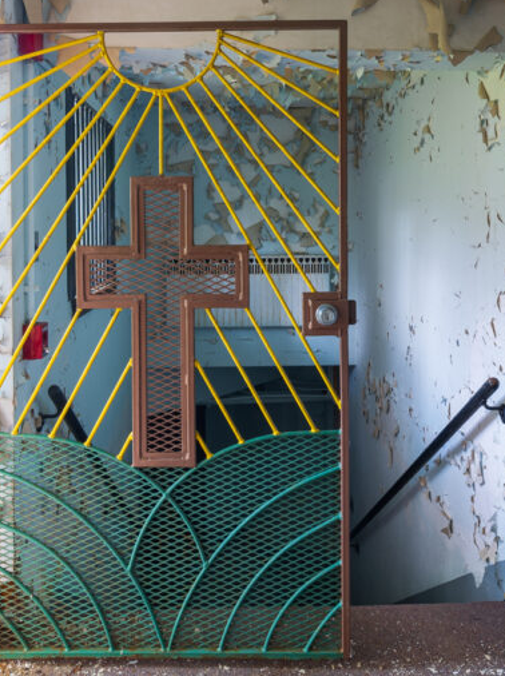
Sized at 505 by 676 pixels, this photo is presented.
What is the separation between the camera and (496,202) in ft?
8.45

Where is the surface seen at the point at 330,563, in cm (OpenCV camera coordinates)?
(24, 69, 215)

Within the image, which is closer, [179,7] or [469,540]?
[179,7]

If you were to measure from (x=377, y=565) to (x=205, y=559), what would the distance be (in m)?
2.57

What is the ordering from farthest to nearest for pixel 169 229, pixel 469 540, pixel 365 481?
pixel 365 481 → pixel 469 540 → pixel 169 229

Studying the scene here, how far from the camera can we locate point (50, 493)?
193 centimetres

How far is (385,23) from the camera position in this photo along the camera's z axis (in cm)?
228

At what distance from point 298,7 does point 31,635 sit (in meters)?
2.13

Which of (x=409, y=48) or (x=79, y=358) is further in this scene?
(x=79, y=358)

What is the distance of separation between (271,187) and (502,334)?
9.07 ft

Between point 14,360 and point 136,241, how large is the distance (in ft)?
1.61

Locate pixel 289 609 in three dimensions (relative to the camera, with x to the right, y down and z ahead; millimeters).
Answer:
(114, 844, 2169)

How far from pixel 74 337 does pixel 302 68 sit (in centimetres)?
153

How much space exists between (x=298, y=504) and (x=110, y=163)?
2715 mm

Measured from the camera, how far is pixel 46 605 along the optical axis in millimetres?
2093

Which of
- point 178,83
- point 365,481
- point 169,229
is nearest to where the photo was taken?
point 169,229

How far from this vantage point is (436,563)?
3.31m

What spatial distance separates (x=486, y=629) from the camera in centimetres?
222

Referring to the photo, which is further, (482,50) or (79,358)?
(79,358)

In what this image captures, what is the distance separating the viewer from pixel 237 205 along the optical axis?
5.03m

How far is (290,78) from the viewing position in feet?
8.90

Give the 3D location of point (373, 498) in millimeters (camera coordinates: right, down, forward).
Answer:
(784, 1043, 4511)

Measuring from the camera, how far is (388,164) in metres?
4.21
